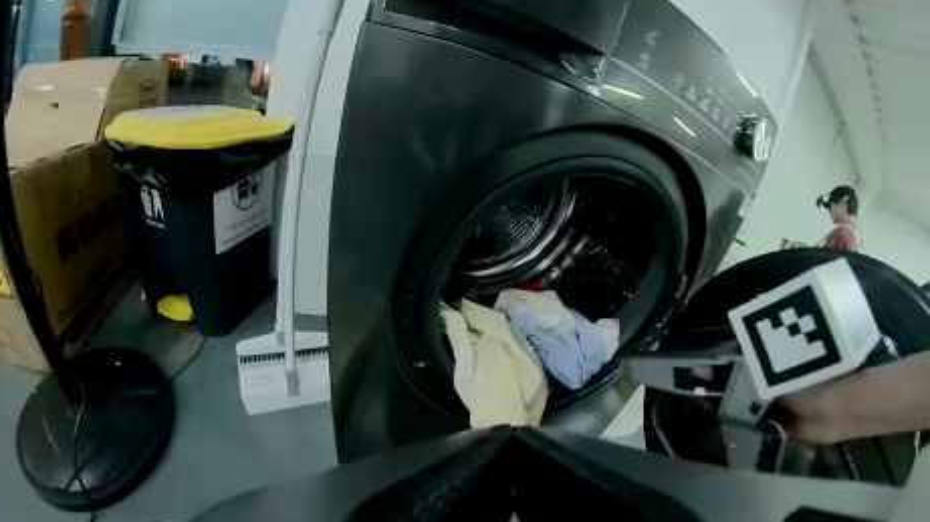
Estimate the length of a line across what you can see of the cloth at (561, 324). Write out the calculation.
Actual span ≈ 17.5 cm
Opposite edges: (527, 291), (602, 365)
Apparent span = √((602 − 527)² + (365 − 291)²) = 105 px
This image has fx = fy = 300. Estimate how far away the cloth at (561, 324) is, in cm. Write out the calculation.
Depth = focal length × actual span ÷ apparent span = 300 × 17.5 ÷ 105 = 50.0 cm
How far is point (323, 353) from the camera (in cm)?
67.0
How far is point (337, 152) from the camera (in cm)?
22.5
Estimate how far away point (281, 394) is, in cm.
55.8
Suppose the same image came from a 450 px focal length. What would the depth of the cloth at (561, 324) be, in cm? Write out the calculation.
Depth = focal length × actual span ÷ apparent span = 450 × 17.5 ÷ 105 = 75.0 cm
